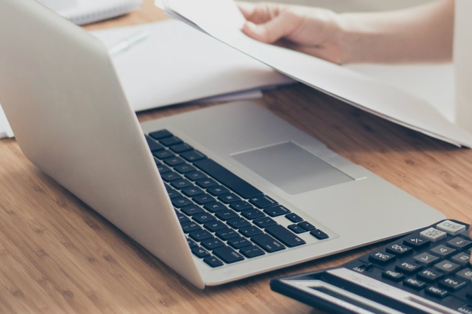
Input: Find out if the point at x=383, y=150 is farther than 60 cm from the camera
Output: yes
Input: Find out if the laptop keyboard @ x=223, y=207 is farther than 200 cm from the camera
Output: no
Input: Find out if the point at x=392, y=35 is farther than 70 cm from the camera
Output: yes
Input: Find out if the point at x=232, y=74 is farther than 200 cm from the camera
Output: no
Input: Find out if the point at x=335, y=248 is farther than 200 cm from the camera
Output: no
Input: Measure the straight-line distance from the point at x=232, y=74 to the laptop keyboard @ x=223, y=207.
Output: 37.1 cm
